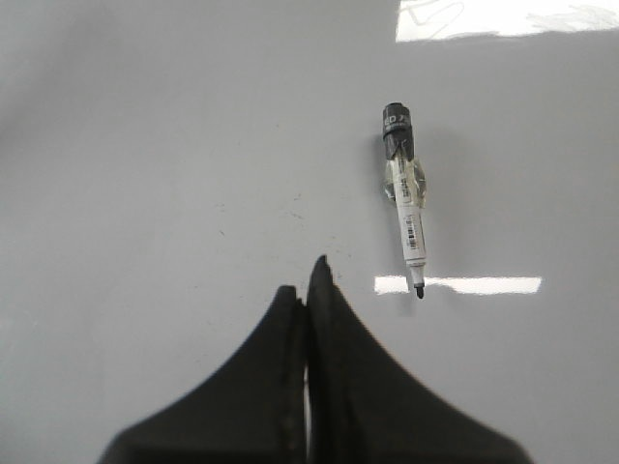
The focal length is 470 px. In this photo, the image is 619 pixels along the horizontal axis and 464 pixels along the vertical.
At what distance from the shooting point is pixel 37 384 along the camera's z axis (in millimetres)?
339

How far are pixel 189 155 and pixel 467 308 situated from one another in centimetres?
23.5

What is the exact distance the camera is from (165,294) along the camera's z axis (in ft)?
1.139

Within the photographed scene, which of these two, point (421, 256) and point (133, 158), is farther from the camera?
point (133, 158)

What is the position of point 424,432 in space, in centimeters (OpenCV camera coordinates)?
(1.5, 2.9, 6.2)

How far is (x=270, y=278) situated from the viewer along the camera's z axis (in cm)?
34.5

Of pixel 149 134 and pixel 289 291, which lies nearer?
pixel 289 291

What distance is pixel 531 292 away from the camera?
33.1 centimetres

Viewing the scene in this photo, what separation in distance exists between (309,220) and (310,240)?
1.5 centimetres

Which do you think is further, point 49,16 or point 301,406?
point 49,16

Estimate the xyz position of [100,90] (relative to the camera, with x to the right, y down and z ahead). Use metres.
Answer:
(-0.169, -0.097, 0.385)

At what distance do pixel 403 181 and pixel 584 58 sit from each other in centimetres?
17.7

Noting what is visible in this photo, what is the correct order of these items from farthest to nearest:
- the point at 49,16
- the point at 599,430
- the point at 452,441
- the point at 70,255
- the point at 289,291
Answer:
the point at 49,16 > the point at 70,255 > the point at 599,430 > the point at 289,291 > the point at 452,441

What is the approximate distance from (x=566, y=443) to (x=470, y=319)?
0.095m

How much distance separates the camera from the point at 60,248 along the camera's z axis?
1.178 feet

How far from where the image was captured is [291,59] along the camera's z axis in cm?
38.1

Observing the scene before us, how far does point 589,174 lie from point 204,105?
0.962 ft

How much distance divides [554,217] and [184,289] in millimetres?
272

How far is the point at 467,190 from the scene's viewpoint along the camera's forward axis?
35.0cm

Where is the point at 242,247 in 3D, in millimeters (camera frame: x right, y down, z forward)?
(-50, 28, 351)

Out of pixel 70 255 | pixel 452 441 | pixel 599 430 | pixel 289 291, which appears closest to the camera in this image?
pixel 452 441

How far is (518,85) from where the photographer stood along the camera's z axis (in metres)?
0.364

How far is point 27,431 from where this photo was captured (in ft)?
1.093
